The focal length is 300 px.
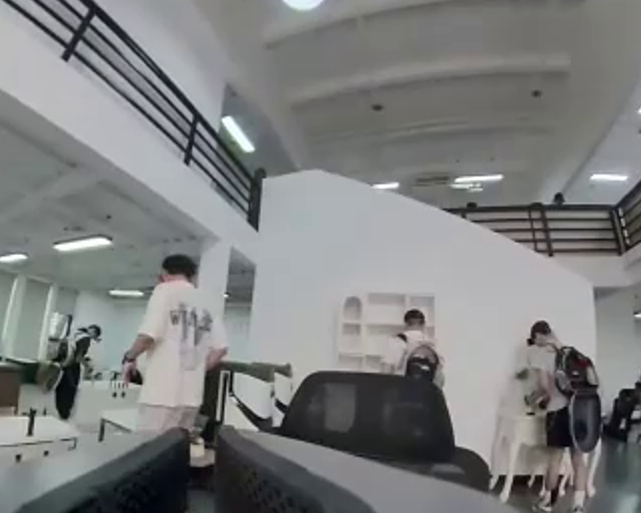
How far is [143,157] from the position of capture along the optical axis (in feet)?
6.70

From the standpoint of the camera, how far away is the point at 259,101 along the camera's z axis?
4644mm

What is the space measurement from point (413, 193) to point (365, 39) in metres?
3.27

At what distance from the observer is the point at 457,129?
5.87 metres

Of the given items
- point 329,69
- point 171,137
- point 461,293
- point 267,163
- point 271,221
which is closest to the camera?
point 171,137

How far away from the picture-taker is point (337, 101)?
5684mm

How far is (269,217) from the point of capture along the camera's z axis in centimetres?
416.9

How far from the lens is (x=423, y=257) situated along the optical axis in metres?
3.51

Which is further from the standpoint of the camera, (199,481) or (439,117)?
(439,117)

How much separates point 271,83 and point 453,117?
11.430 ft

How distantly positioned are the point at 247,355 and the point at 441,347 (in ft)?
7.10

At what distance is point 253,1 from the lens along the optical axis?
3.87 meters

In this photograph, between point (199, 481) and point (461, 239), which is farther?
point (461, 239)

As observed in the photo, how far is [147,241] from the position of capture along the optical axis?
148.95 inches

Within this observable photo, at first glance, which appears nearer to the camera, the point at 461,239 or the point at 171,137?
the point at 171,137

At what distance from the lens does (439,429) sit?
569 mm

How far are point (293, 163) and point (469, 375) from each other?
186.41 inches

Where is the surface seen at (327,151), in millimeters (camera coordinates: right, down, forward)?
(220, -2246, 6605)

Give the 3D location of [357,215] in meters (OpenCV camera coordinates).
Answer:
(0.457, -0.497, 3.863)

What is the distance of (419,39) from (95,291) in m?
7.84

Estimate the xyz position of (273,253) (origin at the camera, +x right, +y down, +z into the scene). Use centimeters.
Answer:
(-59.8, -4.2, 395.7)

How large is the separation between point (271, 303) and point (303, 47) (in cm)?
426.9

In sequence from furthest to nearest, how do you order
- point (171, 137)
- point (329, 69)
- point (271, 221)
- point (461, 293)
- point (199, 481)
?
point (329, 69) > point (271, 221) > point (461, 293) > point (171, 137) > point (199, 481)
